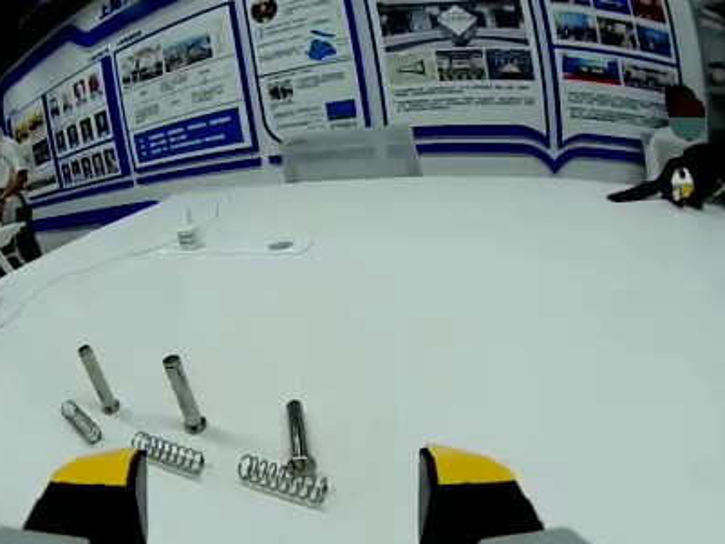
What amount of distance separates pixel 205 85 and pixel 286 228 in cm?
213.1

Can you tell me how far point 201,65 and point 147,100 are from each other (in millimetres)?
568

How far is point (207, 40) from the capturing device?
6.741ft

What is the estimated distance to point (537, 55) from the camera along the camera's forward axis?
5.618 feet

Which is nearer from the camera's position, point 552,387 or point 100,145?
point 552,387

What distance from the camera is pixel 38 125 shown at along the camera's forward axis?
2620mm

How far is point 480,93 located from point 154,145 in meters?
2.316

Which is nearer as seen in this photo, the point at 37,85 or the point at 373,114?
the point at 373,114

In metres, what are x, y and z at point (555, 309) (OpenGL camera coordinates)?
(0.194, -0.036, -0.342)

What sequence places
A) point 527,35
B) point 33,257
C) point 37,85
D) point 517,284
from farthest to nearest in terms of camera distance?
point 37,85 → point 33,257 → point 527,35 → point 517,284

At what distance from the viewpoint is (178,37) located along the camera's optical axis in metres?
2.063

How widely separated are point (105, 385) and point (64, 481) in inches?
8.19

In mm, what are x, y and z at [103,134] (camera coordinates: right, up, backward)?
(-2127, 1200, -2520)

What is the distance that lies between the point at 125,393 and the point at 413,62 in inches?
84.37

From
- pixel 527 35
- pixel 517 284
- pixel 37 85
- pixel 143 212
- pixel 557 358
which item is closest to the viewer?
pixel 557 358

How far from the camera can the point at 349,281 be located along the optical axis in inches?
17.40

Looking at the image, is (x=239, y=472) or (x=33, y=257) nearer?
(x=239, y=472)

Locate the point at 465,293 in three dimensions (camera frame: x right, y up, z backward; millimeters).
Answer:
(109, -22, -390)

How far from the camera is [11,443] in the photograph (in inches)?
7.14

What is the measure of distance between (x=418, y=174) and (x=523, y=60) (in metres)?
1.257

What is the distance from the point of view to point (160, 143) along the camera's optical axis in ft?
8.064

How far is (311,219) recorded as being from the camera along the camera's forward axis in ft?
2.327

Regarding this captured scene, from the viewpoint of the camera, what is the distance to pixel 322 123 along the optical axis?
85.57 inches
